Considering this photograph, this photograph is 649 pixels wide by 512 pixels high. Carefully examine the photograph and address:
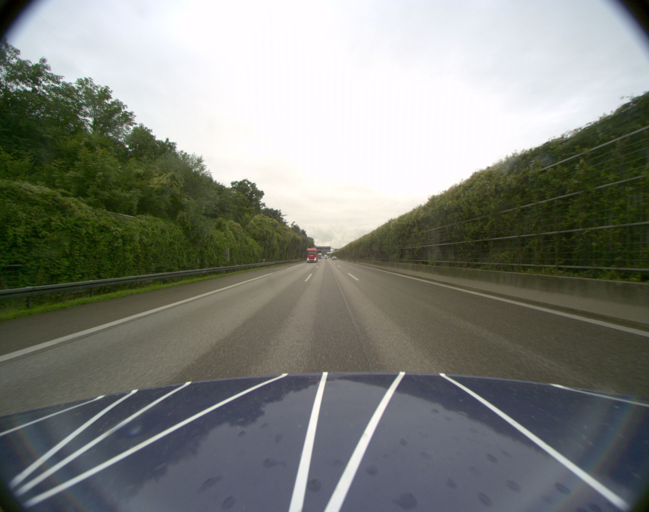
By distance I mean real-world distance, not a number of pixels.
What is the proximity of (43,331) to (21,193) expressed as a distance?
6665 mm

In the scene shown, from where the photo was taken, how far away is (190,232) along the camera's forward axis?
60.6 feet

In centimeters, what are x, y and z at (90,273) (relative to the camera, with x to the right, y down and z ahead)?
(-1133, 70, 1097)

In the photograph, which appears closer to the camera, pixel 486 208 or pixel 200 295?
pixel 486 208

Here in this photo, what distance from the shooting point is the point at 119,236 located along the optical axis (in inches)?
481

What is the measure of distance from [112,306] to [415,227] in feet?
57.8

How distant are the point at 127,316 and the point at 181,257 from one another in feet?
40.1

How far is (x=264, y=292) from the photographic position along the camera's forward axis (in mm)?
11019

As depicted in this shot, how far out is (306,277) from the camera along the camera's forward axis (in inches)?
707

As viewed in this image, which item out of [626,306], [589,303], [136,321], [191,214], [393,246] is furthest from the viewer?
[393,246]

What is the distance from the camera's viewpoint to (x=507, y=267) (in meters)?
8.26

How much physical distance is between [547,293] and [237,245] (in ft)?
92.3

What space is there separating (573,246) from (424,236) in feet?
32.3

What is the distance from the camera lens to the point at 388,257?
77.4 feet

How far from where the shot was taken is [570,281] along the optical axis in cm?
638

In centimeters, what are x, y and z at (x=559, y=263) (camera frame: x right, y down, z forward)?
(675, 14, 658)

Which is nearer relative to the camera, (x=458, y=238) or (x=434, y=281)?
(x=458, y=238)

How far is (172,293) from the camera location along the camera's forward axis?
1136 centimetres

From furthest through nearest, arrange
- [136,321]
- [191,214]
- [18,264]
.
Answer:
[191,214], [18,264], [136,321]

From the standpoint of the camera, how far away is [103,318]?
6.83m

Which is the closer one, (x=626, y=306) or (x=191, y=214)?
(x=626, y=306)

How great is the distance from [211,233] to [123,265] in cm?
949

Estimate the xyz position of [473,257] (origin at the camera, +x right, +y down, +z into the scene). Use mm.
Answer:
(6746, -36, 10387)
